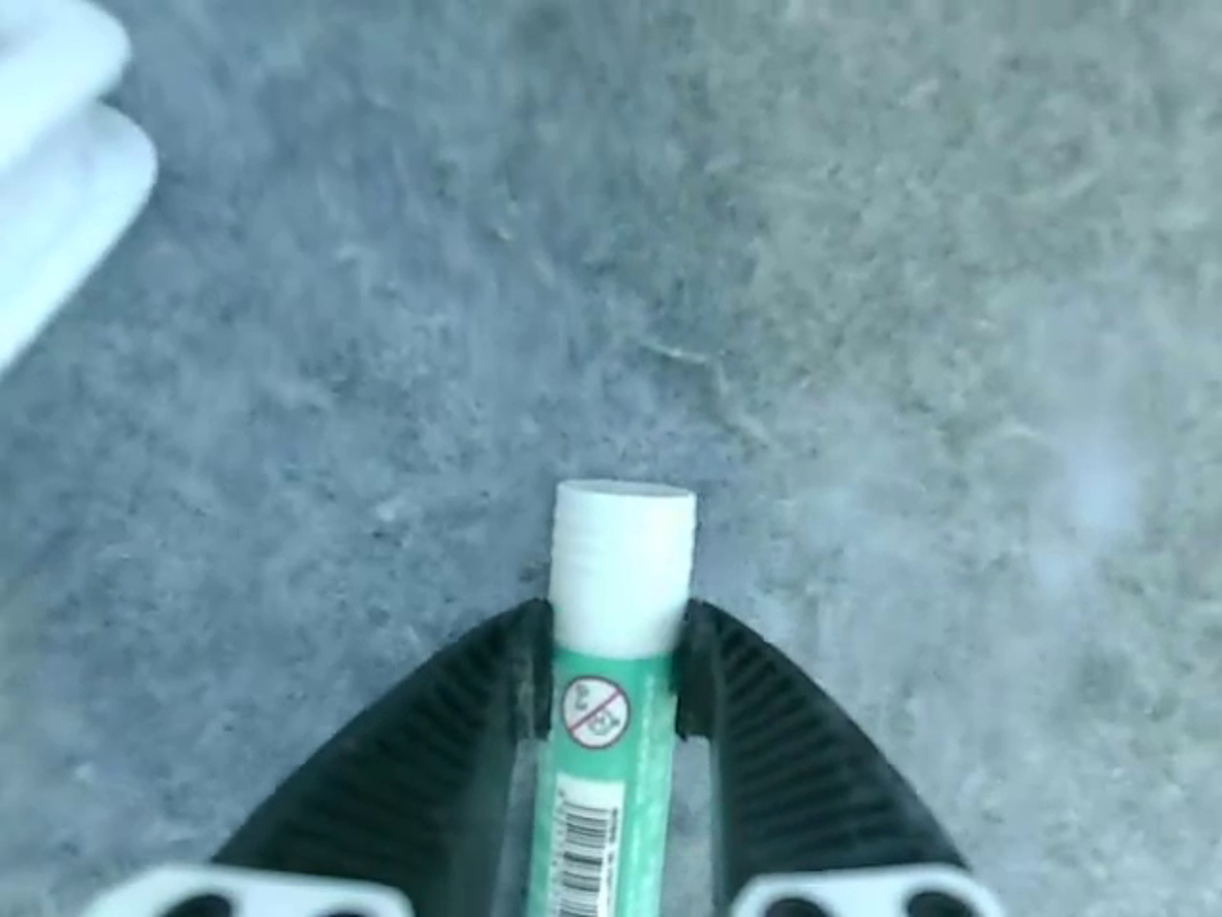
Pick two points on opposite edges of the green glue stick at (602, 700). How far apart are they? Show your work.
Physical size ≈ 1.7 cm
Endpoints: (552, 697), (674, 706)
Apparent size = √((674 − 552)² + (706 − 697)²) = 122 px
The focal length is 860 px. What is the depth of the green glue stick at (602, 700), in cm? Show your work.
Depth = focal length × physical size / apparent size = 860 × 1.7 / 122 = 12.0 cm
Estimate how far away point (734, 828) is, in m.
0.09
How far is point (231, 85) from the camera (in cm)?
11.9
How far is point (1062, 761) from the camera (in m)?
0.13
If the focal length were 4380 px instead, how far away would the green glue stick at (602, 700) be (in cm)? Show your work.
Depth = focal length × physical size / apparent size = 4380 × 1.7 / 122 = 61.0 cm
